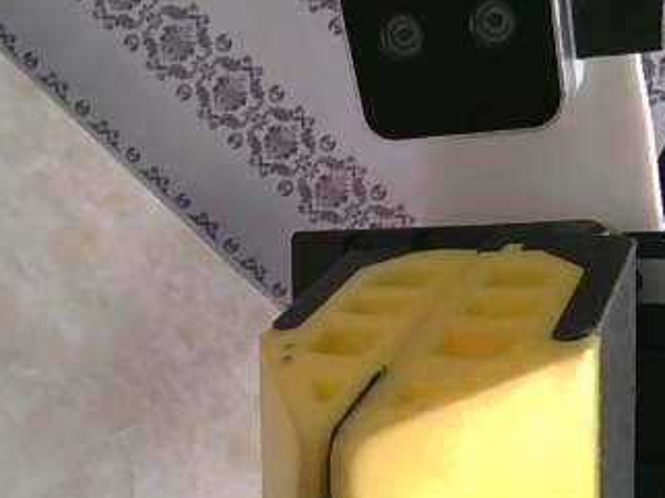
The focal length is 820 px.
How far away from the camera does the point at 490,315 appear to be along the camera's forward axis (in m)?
0.120

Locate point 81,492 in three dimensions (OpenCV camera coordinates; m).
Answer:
(-0.127, 0.124, 0.404)

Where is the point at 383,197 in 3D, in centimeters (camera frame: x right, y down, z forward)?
(4.4, -4.4, 70.4)

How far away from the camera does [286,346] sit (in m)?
0.121

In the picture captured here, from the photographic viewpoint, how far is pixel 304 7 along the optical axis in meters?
0.661

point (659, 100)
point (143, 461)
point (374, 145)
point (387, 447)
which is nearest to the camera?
point (387, 447)

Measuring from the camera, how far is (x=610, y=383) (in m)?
0.111

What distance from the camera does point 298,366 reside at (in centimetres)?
11.3

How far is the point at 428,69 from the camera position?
0.165 m

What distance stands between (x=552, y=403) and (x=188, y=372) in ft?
1.472

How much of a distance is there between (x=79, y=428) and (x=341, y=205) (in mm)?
345

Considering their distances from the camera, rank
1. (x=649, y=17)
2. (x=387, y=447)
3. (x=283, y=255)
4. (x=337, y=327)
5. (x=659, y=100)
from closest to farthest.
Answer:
(x=387, y=447), (x=337, y=327), (x=649, y=17), (x=659, y=100), (x=283, y=255)

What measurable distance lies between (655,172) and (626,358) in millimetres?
53

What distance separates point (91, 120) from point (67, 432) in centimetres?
38.3

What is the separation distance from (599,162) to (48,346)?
368mm

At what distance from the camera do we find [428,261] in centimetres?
14.5

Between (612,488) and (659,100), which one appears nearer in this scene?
(612,488)

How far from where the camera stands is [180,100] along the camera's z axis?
0.711m

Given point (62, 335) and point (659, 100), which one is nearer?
point (62, 335)

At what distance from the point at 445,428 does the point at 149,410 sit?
408 millimetres

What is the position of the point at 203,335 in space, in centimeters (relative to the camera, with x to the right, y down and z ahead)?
(-9.0, 6.1, 56.5)

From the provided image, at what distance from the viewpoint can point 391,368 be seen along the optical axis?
0.354ft

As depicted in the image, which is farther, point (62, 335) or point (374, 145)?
point (374, 145)
